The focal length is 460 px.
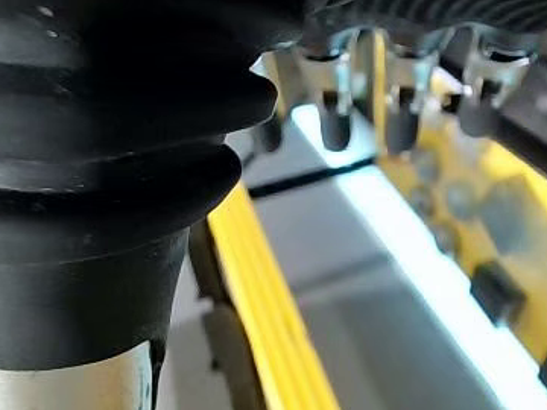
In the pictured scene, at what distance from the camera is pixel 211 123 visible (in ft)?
0.206

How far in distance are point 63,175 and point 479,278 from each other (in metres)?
0.882

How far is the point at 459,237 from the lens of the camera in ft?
2.883

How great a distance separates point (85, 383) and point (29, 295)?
2.0 cm

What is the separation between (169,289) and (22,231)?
0.088 feet

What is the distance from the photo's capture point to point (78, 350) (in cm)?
7.1

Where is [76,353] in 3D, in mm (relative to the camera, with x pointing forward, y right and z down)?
(71, -28, 21)

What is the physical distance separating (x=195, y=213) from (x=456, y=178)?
0.846 meters

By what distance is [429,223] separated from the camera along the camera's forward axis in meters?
0.979

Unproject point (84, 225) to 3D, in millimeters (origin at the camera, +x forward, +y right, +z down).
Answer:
(57, -22, 2)

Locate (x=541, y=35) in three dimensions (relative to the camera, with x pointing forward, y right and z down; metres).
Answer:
(0.111, 0.069, -0.044)

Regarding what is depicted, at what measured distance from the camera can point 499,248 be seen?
771 millimetres

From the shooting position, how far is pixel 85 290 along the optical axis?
6.5cm

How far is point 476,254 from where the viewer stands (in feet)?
2.758

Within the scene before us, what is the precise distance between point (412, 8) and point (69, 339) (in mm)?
89

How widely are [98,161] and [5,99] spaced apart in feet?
0.037

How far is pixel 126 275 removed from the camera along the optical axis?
67mm

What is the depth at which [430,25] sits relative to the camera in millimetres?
103
